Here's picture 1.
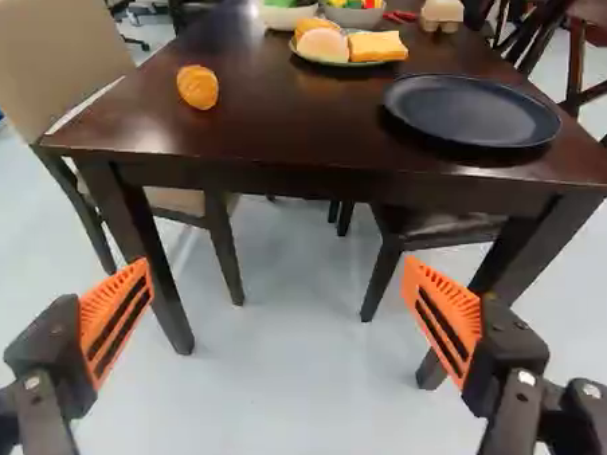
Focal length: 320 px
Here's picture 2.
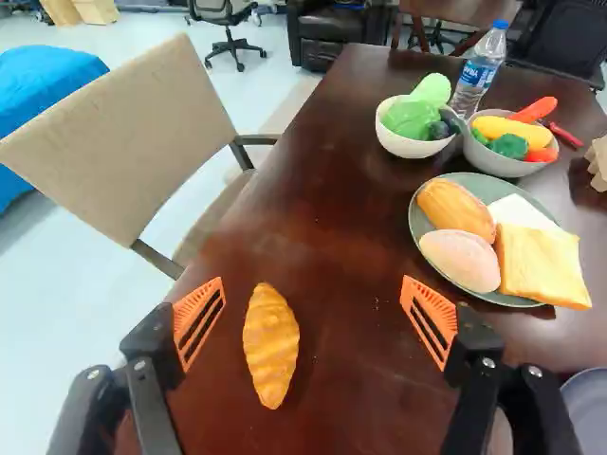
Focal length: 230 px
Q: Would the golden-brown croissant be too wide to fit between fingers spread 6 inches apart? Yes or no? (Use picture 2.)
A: no
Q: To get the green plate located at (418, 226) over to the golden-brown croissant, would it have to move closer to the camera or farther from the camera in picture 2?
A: closer
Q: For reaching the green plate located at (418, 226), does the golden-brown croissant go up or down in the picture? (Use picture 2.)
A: up
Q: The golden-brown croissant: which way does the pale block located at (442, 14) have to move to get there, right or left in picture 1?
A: left
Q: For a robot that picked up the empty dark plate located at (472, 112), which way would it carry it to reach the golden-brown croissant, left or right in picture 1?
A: left
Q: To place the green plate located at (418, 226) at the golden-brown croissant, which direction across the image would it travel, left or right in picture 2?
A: left
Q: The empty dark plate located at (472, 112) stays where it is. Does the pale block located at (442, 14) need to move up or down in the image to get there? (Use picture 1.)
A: down
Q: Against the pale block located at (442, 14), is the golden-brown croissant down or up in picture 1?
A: down
